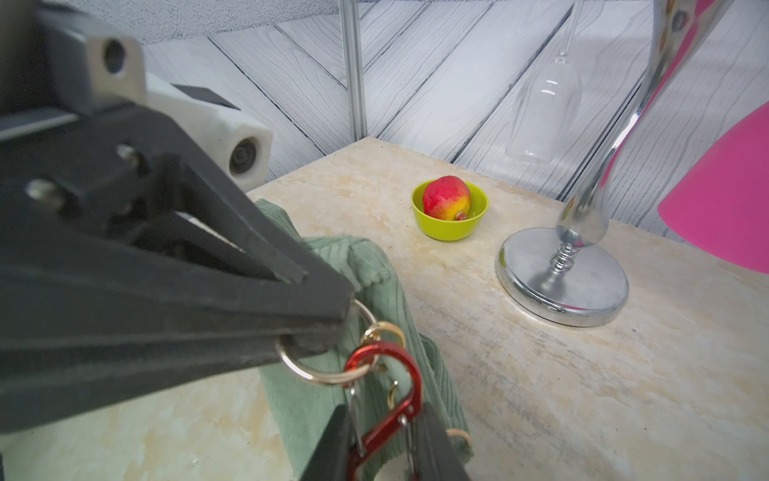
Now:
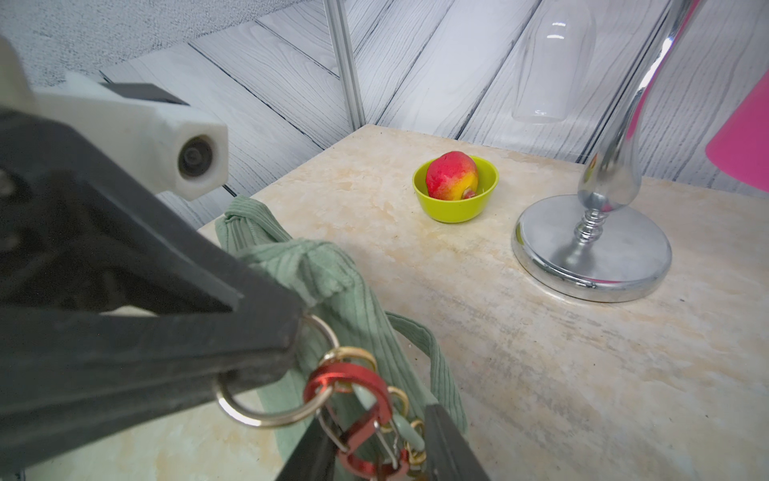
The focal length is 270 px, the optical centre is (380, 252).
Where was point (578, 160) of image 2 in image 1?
[558, 197]
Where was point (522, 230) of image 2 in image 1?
[505, 254]
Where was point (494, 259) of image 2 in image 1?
[479, 277]
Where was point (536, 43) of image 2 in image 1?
[531, 94]
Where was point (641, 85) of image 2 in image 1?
[614, 145]
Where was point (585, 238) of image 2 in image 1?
[559, 268]
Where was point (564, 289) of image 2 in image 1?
[538, 311]
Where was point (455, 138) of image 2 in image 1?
[451, 162]
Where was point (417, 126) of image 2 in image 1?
[416, 145]
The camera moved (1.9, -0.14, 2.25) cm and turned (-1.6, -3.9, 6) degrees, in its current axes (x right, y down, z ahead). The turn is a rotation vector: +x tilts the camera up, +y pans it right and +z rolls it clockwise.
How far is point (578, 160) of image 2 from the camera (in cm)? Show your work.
Match in image 1: (558, 197)
Lens distortion: small
Corrected for the turn = (558, 197) rotated by (1.6, 3.9, -6) degrees = (579, 166)
Shift in y = 166 - 160 = 6 px, too small to triangulate
Depth by eye ≈ 42.6 cm
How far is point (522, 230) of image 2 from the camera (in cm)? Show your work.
Match in image 1: (505, 254)
Lens distortion: small
Corrected for the turn = (505, 254) rotated by (1.6, 3.9, -6) degrees = (527, 232)
Shift in x = 527 - 522 = 5 px, too small to triangulate
Depth by eye ≈ 31.0 cm
